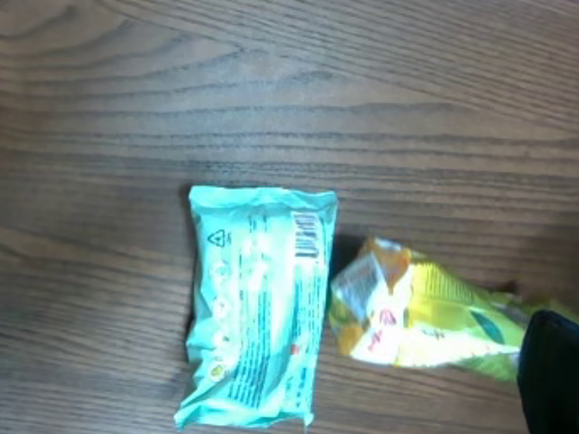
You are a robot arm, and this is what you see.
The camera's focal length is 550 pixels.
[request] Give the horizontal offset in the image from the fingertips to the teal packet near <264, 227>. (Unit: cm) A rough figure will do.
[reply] Just about 2 cm right.
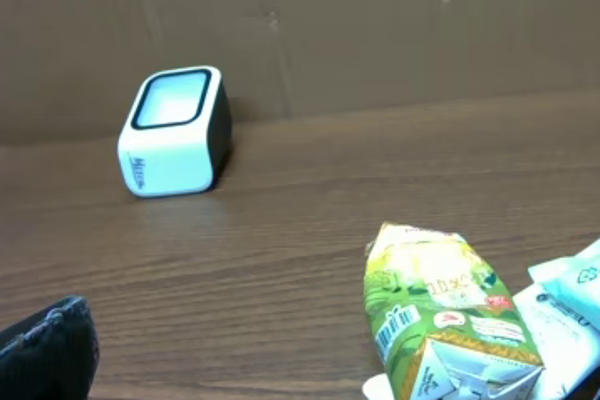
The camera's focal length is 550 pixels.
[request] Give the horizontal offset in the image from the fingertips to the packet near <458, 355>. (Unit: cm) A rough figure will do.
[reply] Just about 4 cm right.
